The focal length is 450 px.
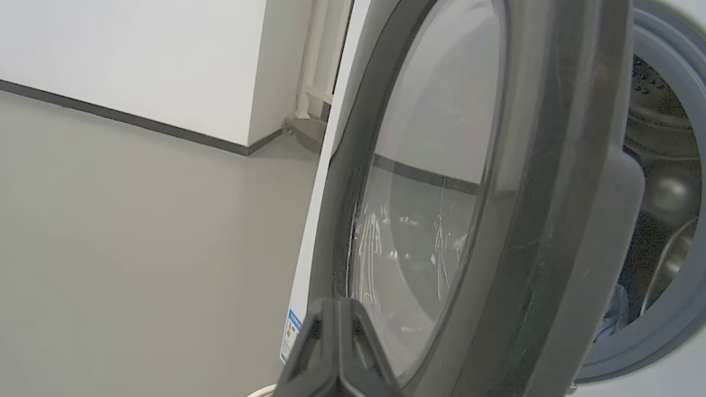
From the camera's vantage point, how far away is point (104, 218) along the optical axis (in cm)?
100.4

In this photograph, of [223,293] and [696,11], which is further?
[223,293]

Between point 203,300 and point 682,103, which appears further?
point 203,300

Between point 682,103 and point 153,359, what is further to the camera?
point 153,359

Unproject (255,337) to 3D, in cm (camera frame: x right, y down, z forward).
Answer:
(-17.7, 25.2, 77.0)

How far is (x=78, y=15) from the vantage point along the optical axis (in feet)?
4.912

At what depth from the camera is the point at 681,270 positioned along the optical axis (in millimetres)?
289

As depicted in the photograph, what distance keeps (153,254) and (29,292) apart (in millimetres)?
252

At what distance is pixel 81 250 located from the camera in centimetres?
87.3

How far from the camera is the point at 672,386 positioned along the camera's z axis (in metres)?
0.293

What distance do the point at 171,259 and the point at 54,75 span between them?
111.4 centimetres

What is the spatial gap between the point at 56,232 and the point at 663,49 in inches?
41.53

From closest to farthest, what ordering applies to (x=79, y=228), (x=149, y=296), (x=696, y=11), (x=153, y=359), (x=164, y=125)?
(x=696, y=11)
(x=153, y=359)
(x=149, y=296)
(x=79, y=228)
(x=164, y=125)

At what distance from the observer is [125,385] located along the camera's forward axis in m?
0.607

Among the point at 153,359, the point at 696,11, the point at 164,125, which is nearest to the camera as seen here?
the point at 696,11

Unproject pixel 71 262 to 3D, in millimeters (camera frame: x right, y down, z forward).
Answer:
(-560, 125, 831)

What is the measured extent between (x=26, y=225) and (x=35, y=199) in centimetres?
12.0

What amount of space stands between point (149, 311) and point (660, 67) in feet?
2.570

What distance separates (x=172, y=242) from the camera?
0.991 m

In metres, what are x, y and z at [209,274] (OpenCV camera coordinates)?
(-0.306, 0.162, 0.910)

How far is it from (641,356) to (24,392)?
715 mm

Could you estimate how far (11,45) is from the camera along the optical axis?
1.536 metres

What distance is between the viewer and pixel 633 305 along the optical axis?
31.3 centimetres
